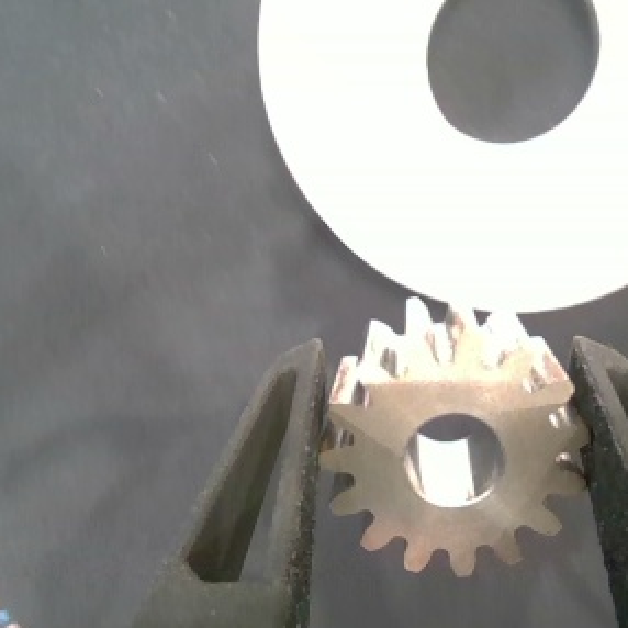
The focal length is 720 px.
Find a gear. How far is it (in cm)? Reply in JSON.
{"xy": [424, 453], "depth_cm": 12.2}
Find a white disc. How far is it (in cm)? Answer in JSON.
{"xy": [508, 227], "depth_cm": 20.4}
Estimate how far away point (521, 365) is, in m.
0.106
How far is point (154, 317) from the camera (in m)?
0.221
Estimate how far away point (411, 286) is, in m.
0.208
